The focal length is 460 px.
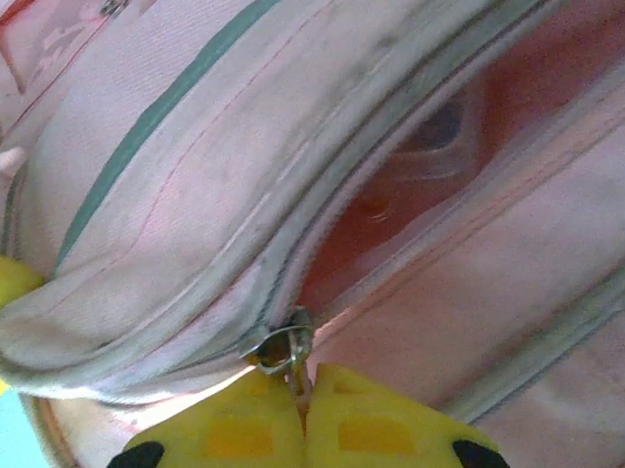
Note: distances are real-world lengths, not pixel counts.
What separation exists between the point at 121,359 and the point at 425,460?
0.204 feet

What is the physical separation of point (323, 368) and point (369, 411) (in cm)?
1.7

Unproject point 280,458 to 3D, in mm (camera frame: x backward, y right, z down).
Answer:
(-61, -4, 29)

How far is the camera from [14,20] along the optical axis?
0.817 ft

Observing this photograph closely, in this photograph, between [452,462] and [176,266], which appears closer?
[452,462]

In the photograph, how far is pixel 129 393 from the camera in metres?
0.10

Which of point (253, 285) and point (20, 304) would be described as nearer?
point (253, 285)

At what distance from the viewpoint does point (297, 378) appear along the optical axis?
8.4cm

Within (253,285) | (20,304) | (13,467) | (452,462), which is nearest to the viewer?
(452,462)

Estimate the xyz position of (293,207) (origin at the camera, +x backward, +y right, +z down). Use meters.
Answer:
(-0.087, -0.004, -0.005)

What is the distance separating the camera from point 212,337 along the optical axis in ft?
0.30

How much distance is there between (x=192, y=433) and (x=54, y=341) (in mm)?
54

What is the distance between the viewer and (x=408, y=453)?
63 mm

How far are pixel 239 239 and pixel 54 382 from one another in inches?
2.02

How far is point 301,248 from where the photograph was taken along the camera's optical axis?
0.09 m

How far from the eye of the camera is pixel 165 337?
0.294 ft

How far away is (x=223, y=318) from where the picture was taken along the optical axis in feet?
0.29

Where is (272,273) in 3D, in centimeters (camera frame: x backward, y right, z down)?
(-8.9, -0.8, 0.8)

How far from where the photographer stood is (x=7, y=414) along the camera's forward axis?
27.6 centimetres

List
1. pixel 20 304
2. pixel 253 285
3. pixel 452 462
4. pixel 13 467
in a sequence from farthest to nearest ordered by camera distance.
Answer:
pixel 13 467 → pixel 20 304 → pixel 253 285 → pixel 452 462

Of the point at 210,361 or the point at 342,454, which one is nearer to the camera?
the point at 342,454

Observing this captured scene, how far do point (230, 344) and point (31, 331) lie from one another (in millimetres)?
52
